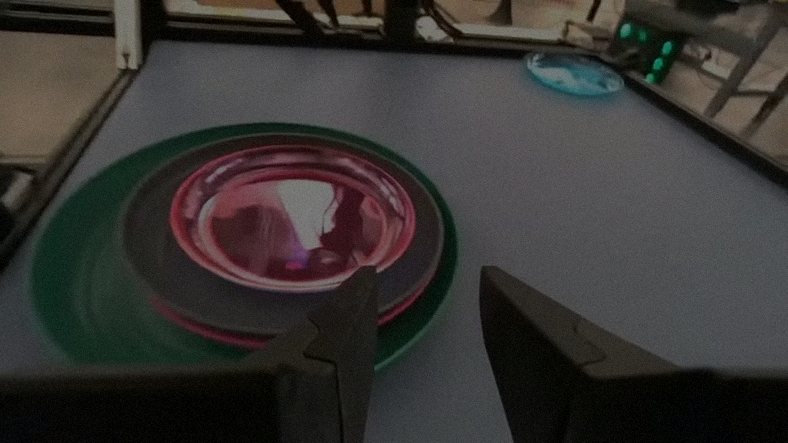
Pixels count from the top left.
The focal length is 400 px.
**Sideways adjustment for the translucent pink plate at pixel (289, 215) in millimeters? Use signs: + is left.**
82

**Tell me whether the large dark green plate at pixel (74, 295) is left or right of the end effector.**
left

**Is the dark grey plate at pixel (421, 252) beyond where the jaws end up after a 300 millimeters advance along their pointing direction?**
no

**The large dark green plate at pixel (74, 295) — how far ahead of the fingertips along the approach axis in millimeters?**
87

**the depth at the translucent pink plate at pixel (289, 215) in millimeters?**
274

